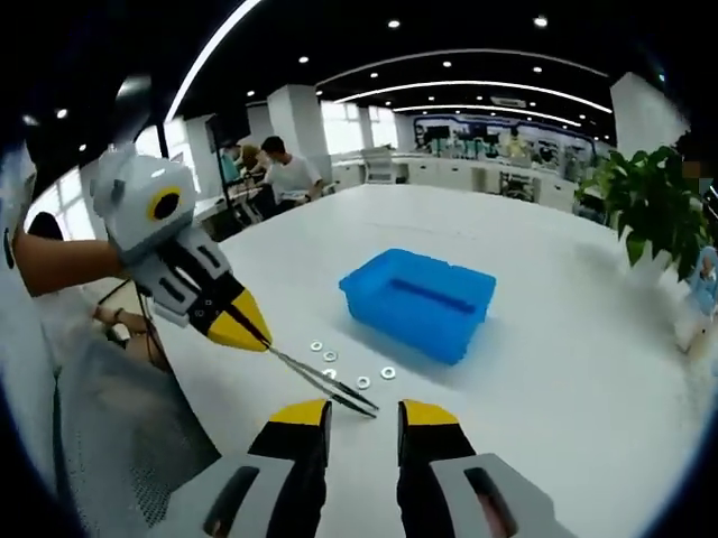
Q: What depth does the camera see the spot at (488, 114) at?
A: Looks like 372 cm.
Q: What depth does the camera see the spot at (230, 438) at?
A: Looks like 18 cm.
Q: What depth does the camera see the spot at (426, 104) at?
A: Looks like 444 cm.
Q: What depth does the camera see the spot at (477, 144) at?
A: Looks like 379 cm.
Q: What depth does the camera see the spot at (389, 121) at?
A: Looks like 517 cm.
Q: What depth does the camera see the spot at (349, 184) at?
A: Looks like 298 cm.
